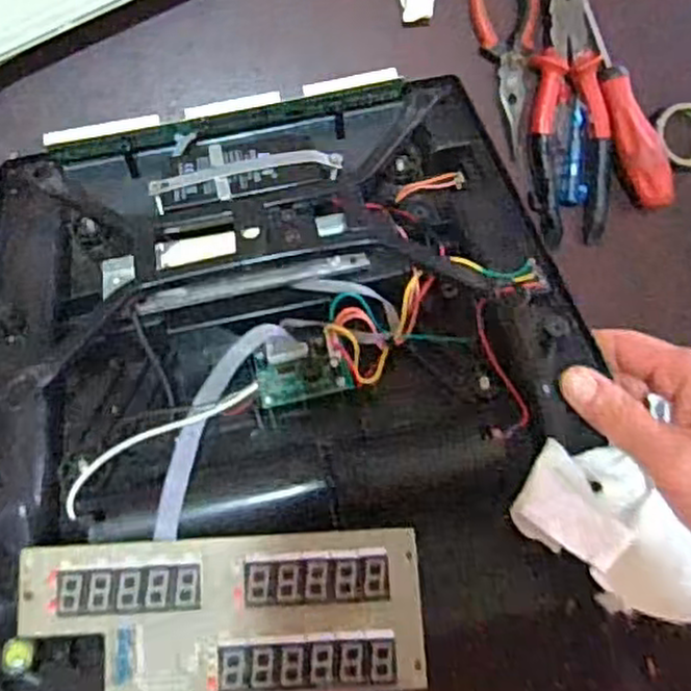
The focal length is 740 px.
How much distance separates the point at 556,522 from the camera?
1.239 feet

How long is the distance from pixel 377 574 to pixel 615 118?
0.36m

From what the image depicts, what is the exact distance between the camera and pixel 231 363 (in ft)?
1.35

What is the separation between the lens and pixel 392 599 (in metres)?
0.38

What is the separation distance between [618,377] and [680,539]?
7.6 centimetres

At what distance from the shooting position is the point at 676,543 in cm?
39.2

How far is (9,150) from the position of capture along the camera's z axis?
50.8 centimetres

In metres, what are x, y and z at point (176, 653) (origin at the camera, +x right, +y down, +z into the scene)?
(-0.078, 0.129, 0.375)

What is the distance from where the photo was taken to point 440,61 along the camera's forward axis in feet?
1.74

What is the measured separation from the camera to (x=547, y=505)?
0.38 meters

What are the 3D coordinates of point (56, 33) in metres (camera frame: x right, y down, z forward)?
(-0.213, -0.229, 0.495)

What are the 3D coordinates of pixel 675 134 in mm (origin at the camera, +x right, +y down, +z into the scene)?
(249, -165, 563)

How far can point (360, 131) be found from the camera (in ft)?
1.70

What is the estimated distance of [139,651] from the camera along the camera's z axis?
374 millimetres
